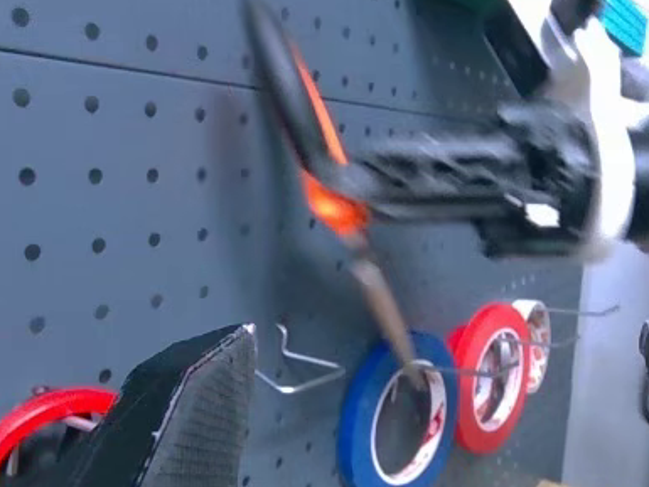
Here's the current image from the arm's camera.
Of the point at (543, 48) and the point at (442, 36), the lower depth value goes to the point at (543, 48).
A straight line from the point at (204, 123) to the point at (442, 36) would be 19.2 centimeters long.
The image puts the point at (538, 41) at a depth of 27.9 centimeters.
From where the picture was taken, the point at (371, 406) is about 35.9 centimeters away.
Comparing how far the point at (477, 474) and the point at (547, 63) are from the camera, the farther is the point at (477, 474).
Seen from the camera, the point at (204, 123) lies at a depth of 27.0 centimeters.
